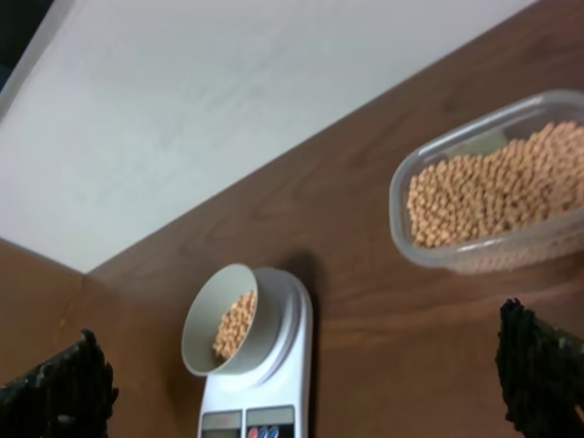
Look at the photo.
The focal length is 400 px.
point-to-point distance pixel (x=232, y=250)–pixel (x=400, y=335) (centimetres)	33.3
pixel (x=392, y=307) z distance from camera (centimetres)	37.6
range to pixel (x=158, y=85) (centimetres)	58.2
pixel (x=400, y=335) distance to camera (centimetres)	35.6
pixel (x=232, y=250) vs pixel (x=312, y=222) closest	pixel (x=312, y=222)
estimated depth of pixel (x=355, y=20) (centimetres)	47.8
